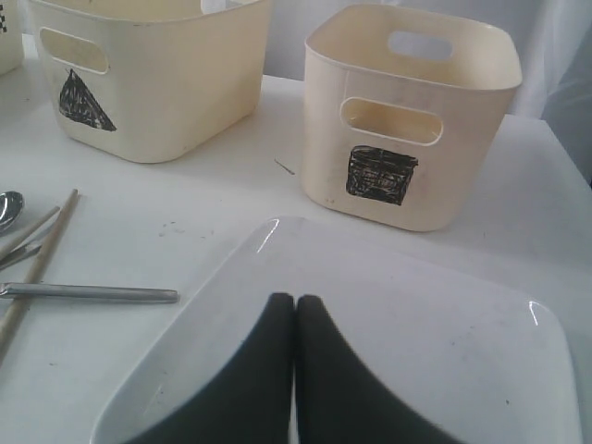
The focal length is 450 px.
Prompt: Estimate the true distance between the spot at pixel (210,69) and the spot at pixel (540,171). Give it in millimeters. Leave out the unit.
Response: 408

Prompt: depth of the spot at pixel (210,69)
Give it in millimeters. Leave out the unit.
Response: 472

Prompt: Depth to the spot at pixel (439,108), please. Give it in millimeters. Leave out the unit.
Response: 335

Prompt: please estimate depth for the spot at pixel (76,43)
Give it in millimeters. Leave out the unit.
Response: 444

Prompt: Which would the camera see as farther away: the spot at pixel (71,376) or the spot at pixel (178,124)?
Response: spot at pixel (178,124)

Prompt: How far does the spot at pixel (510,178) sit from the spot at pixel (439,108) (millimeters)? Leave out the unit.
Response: 251

